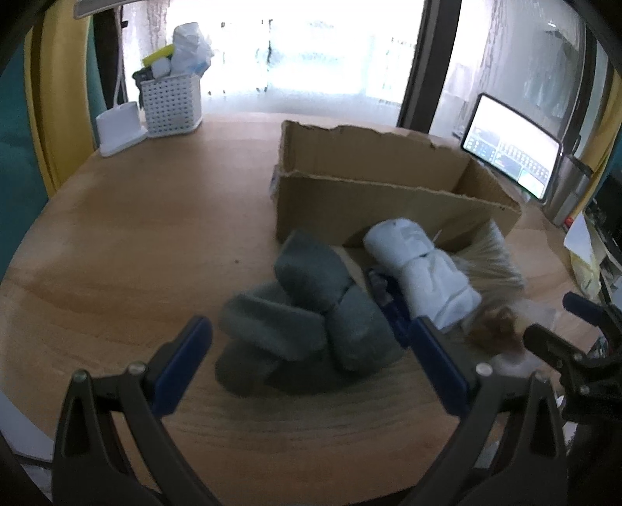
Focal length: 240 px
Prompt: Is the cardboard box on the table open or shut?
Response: Open

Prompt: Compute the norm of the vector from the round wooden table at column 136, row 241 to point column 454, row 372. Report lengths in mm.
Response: 253 mm.

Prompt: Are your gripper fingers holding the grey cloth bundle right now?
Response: No, they aren't.

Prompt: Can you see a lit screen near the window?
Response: Yes, there is a lit screen on the right side, near the window.

